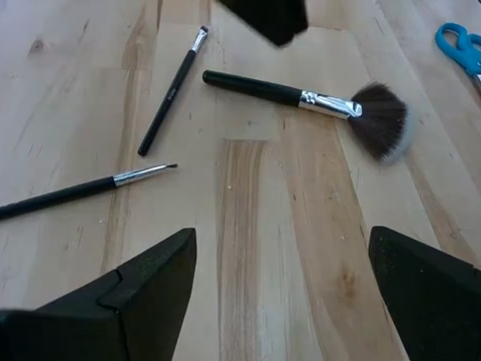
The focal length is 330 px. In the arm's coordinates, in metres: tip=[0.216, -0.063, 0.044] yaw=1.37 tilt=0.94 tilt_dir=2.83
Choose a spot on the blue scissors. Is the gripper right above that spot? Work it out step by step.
Blue scissors: pixel (473, 59)
Going straight down, the gripper lands at: (257, 289)
Error right in the picture ≈ 0.198 m
Error up in the picture ≈ 0.209 m
Picture right, in the arm's axes = (cos(yaw), sin(yaw)) = (cos(1.37), sin(1.37)) = (0.199, 0.980)
Picture up, in the arm's axes = (-sin(yaw), cos(yaw)) = (-0.980, 0.199)
Move = error right · picture right + error up · picture up = 0.198 · (0.199, 0.980) + 0.209 · (-0.980, 0.199) = (-0.165, 0.236) m
New position = tip + move = (0.216, -0.063) + (-0.165, 0.236) = (0.051, 0.173) m
Length of the move = √((-0.165)² + 0.236²) = 0.288 m
Lined up (within 0.02 m)? 0.288 ≥ 0.02, so no
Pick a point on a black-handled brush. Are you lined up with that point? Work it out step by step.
Black-handled brush: pixel (375, 111)
Going straight down, the gripper lands at: (257, 289)
Error right in the picture ≈ 0.082 m
Error up in the picture ≈ 0.120 m
Picture right, in the arm's axes = (cos(yaw), sin(yaw)) = (cos(1.37), sin(1.37)) = (0.199, 0.980)
Picture up, in the arm's axes = (-sin(yaw), cos(yaw)) = (-0.980, 0.199)
Move = error right · picture right + error up · picture up = 0.082 · (0.199, 0.980) + 0.120 · (-0.980, 0.199) = (-0.101, 0.104) m
New position = tip + move = (0.216, -0.063) + (-0.101, 0.104) = (0.115, 0.041) m
Length of the move = √((-0.101)² + 0.104²) = 0.145 m
Lined up (within 0.02 m)? 0.145 ≥ 0.02, so no
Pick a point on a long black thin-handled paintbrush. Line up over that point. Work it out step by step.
Long black thin-handled paintbrush: pixel (183, 70)
Going straight down, the gripper lands at: (257, 289)
Error right in the picture ≈ -0.053 m
Error up in the picture ≈ 0.151 m
Picture right, in the arm's axes = (cos(yaw), sin(yaw)) = (cos(1.37), sin(1.37)) = (0.199, 0.980)
Picture up, in the arm's axes = (-sin(yaw), cos(yaw)) = (-0.980, 0.199)
Move = error right · picture right + error up · picture up = -0.053 · (0.199, 0.980) + 0.151 · (-0.980, 0.199) = (-0.159, -0.022) m
New position = tip + move = (0.216, -0.063) + (-0.159, -0.022) = (0.057, -0.085) m
Length of the move = √((-0.159)² + (-0.022)²) = 0.161 m
Lined up to begin with (within 0.02 m)? 0.161 ≥ 0.02, so no
